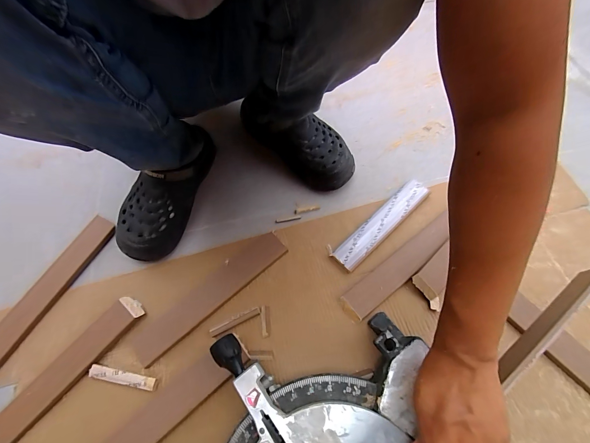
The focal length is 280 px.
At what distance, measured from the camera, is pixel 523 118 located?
0.797 ft

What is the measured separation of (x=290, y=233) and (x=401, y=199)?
23.0 cm

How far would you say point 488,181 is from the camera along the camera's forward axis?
26.6cm

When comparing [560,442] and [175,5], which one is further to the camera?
[560,442]

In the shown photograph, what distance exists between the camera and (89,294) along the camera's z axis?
0.508 metres

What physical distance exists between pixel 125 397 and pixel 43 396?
126 mm

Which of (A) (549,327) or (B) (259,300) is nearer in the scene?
(A) (549,327)

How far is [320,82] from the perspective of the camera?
0.334 meters

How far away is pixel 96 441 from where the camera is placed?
416mm

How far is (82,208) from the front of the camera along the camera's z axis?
583 millimetres

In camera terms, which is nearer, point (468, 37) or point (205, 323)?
point (468, 37)

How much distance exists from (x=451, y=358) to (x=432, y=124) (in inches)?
20.25

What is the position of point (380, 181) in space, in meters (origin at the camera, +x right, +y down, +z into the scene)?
(0.179, -0.083, 0.598)

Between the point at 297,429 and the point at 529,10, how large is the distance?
470 mm

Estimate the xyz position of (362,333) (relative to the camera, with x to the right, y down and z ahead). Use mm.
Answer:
(111, 185, 467)

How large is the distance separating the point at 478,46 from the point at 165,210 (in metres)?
0.493

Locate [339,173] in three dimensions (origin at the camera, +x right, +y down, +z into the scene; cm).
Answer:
(8.6, -9.3, 55.0)

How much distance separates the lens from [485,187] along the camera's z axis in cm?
27.0

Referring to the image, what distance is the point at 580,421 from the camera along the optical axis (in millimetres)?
406

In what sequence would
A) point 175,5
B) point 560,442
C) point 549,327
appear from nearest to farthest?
point 175,5 < point 549,327 < point 560,442

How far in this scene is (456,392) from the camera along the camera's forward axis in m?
0.296

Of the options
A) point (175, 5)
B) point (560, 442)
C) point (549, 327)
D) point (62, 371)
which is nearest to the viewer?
point (175, 5)

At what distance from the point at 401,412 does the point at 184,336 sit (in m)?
0.342
